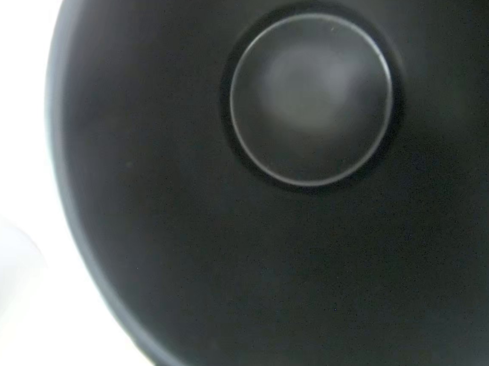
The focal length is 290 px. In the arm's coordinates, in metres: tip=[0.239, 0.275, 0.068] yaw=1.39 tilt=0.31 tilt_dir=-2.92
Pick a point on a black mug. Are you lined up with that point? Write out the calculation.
Black mug: pixel (364, 86)
Going straight down, the gripper lands at: (276, 229)
Error right in the image: about 0.038 m
Error up in the image: about 0.066 m
Image right, in the arm's axes = (cos(yaw), sin(yaw)) = (cos(1.39), sin(1.39)) = (0.180, 0.984)
Image up, in the arm's axes = (-sin(yaw), cos(yaw)) = (-0.984, 0.180)
Move = error right * image right + error up * image up = 0.038 * (0.180, 0.984) + 0.066 * (-0.984, 0.180) = (-0.058, 0.049) m
New position = tip + move = (0.239, 0.275) + (-0.058, 0.049) = (0.181, 0.324) m
Length of the move = sqrt((-0.058)^2 + 0.049^2) = 0.076 m
Lined up (within 0.02 m)? 0.076 >= 0.02, so no
